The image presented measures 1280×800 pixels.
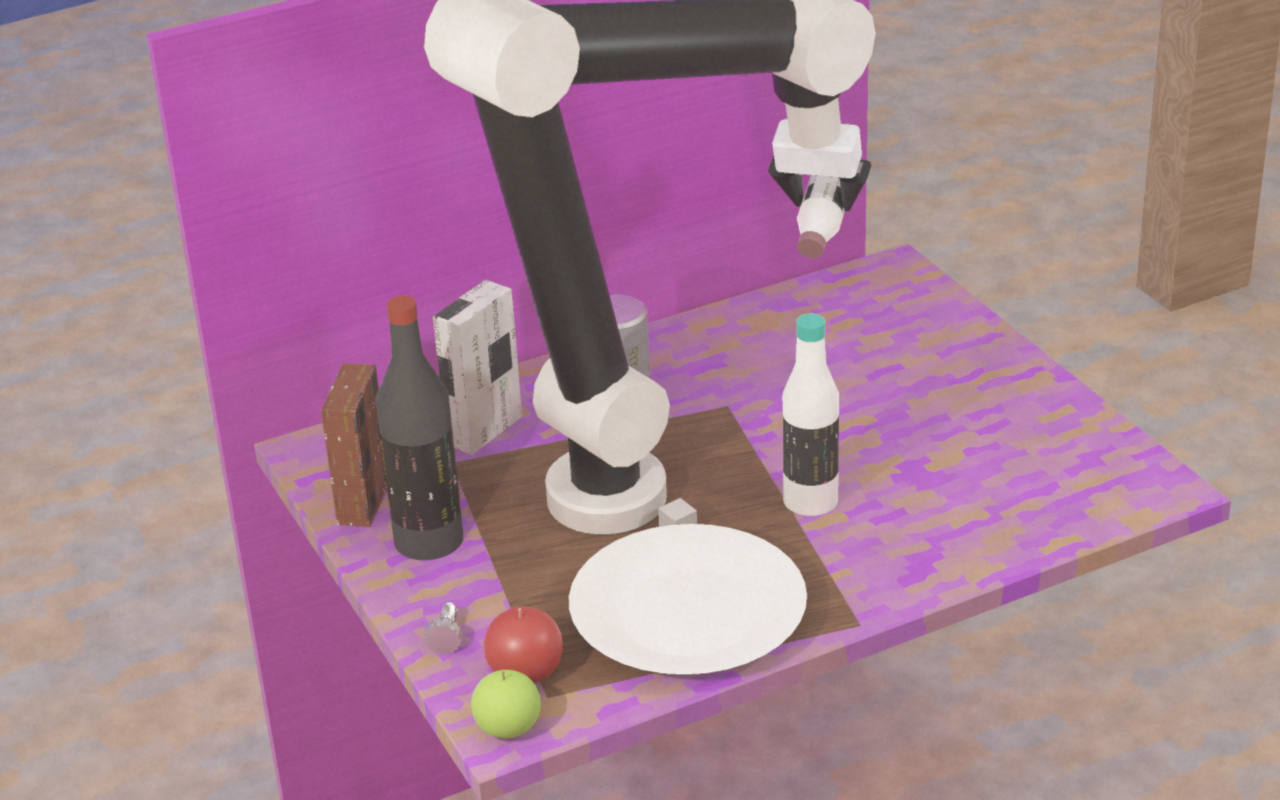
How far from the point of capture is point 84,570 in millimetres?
3749

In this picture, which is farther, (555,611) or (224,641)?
(224,641)

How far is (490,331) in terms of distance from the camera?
2.60 m

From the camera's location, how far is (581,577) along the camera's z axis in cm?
241.1

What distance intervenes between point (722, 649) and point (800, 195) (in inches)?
21.79

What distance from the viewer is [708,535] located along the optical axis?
2467 millimetres

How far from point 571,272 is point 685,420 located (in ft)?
1.35

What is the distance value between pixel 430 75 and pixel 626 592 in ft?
2.23

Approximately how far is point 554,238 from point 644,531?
0.36 metres

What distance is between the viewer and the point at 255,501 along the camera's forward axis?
2.87 m

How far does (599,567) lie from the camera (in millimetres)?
2429

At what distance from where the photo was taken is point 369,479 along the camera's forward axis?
8.278ft

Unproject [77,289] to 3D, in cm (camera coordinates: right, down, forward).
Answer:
(-109.0, -21.4, 448.9)

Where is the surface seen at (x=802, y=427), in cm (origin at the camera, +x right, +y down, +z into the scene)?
(17.3, 2.9, 245.9)

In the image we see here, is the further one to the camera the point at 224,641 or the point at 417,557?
the point at 224,641

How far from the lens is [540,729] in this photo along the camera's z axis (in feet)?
7.40

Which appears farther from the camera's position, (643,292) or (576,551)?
(643,292)
